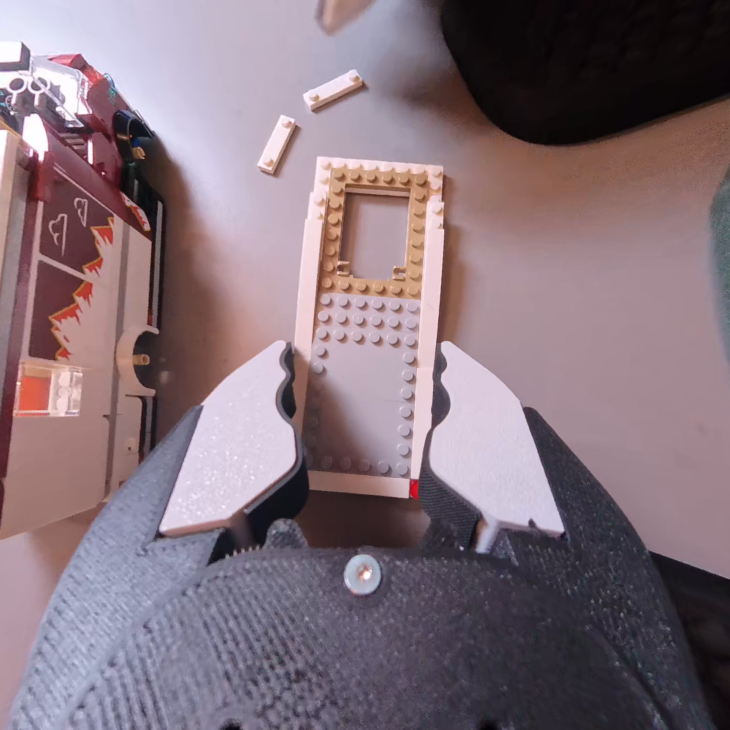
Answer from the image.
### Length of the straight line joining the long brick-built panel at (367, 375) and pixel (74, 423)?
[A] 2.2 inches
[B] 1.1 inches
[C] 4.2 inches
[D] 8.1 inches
C

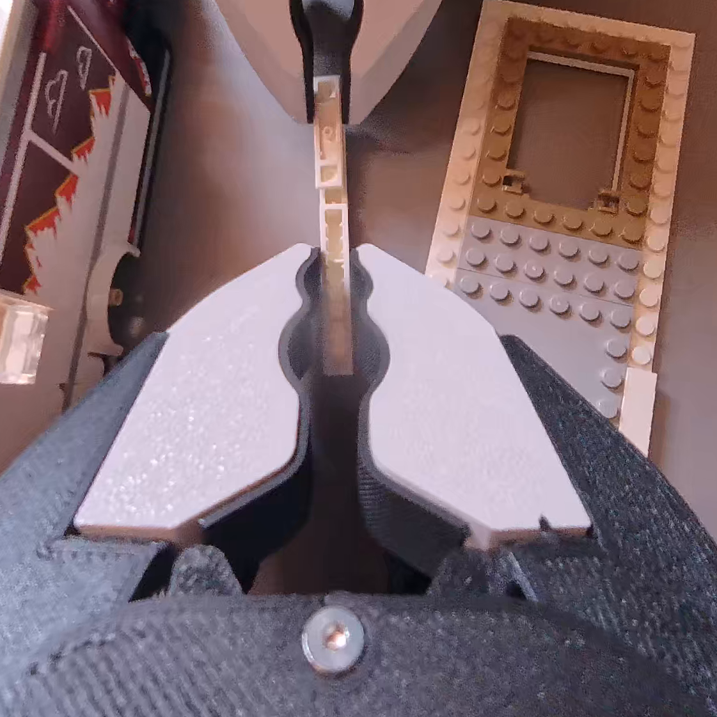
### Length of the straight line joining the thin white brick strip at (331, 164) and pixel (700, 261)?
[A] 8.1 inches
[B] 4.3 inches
B

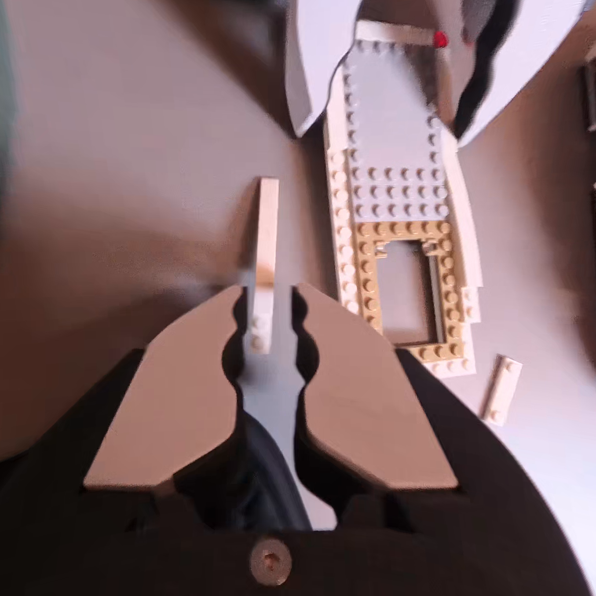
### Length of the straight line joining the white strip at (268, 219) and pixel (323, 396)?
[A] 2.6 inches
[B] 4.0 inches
B

